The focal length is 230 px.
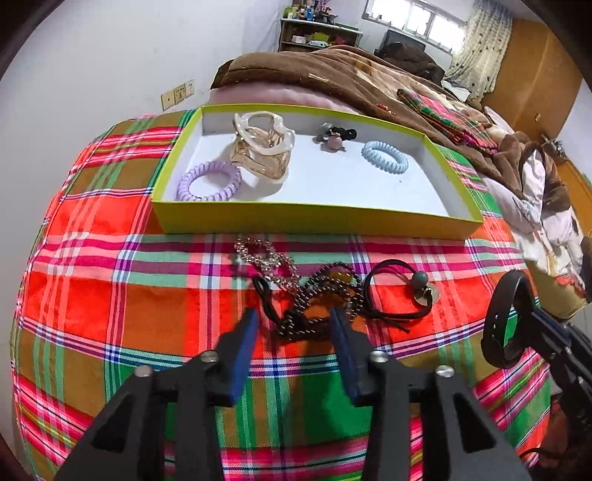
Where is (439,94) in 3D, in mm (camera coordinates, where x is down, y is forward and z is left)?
(-1110, 1031, -1019)

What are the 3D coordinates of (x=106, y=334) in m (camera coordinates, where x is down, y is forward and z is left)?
(0.050, 0.101, 0.117)

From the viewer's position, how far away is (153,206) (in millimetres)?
121

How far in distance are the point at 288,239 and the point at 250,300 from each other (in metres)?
0.050

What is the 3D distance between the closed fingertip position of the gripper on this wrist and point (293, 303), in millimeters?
6

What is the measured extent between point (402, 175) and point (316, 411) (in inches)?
9.17

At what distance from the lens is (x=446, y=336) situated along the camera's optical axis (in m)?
0.133

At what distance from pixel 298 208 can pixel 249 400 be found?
11.3 cm

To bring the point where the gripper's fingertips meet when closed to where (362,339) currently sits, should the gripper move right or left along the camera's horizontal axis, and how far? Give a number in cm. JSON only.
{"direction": "right", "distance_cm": 3.0}

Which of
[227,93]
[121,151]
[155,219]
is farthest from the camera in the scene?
[227,93]

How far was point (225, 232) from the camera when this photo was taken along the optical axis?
15.0 cm

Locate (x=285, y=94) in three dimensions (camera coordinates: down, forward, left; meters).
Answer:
(-0.297, 0.346, 0.014)

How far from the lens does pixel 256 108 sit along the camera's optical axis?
20.6 cm

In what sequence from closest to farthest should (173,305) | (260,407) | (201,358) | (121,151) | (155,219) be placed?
(201,358)
(260,407)
(173,305)
(155,219)
(121,151)

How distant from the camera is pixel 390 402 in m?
0.053

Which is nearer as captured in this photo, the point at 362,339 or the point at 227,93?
the point at 362,339

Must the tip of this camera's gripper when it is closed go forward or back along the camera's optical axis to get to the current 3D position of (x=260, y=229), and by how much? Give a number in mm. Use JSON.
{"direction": "forward", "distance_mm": 20}

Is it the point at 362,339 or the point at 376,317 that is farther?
the point at 376,317

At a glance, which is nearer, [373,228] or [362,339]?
[362,339]

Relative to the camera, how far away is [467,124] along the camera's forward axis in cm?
57.2

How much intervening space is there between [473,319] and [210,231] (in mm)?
219

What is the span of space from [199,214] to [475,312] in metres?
0.227

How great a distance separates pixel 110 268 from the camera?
12.1 centimetres

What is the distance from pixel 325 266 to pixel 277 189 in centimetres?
7.6

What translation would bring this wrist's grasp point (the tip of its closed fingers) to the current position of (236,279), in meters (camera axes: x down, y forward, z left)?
(-0.020, 0.006, 0.034)

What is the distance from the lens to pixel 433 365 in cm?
12.1

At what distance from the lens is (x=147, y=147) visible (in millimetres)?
194
